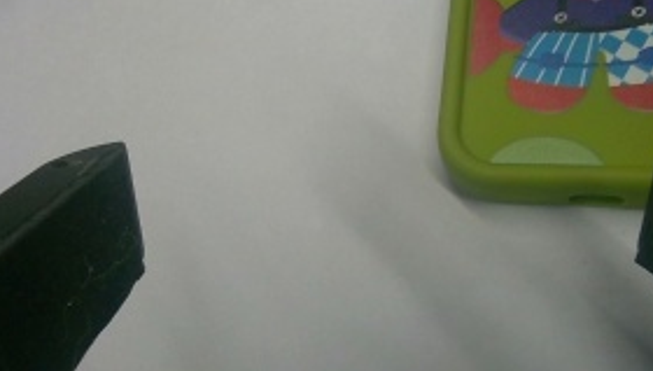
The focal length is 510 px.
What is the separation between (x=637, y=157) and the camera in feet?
0.359

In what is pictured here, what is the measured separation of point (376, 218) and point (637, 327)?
63 mm

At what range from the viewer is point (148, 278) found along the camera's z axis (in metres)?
0.156

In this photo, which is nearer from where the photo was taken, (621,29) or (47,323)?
(47,323)

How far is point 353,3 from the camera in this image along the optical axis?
0.533ft

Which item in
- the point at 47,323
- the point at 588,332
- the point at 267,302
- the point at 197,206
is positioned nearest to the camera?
the point at 47,323

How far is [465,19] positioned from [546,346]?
8.6 cm

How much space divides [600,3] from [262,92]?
10.1cm

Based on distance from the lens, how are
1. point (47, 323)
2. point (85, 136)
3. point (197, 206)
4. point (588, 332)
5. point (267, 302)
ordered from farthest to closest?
point (85, 136) → point (197, 206) → point (267, 302) → point (588, 332) → point (47, 323)

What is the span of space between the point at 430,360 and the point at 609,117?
7.0 centimetres

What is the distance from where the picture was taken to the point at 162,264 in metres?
0.155

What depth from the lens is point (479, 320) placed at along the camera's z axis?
11.3cm

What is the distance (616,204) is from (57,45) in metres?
0.217

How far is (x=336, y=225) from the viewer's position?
13.7cm

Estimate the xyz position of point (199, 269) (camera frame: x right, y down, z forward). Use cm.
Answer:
(-3.7, 2.4, 14.9)

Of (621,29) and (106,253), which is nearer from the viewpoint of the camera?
(106,253)

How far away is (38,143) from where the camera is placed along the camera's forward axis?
0.654 feet

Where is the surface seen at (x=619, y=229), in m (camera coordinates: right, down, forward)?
(0.065, 0.010, 0.108)

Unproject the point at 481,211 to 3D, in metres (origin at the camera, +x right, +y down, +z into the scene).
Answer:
(0.038, 0.006, 0.122)

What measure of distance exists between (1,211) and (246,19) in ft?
0.422

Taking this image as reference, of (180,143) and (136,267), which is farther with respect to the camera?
(180,143)

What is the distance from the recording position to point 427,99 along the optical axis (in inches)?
5.50

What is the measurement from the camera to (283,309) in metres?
0.134
